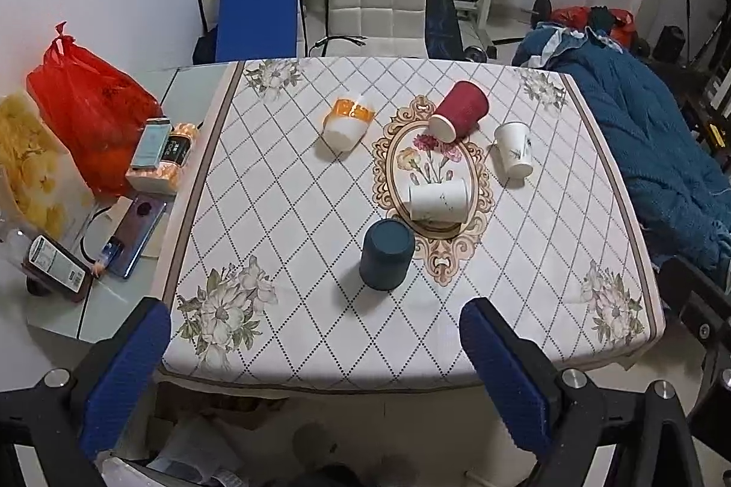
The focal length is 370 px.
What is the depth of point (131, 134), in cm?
63.9
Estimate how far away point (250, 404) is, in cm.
100.9
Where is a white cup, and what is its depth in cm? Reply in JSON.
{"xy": [512, 139], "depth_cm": 58.0}
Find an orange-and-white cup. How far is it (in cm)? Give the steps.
Pixel: (345, 125)
Edges: (331, 148), (363, 95)
Apparent span = sqrt((363 - 331)^2 + (148 - 95)^2) = 62 px
True span: about 11.1 cm
Distance from the camera = focal length * true span / apparent span = 370 * 11.1 / 62 = 66.2 cm
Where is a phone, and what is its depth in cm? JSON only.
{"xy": [145, 212], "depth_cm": 60.5}
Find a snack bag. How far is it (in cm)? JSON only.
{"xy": [31, 174], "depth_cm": 46.3}
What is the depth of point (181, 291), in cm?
52.6
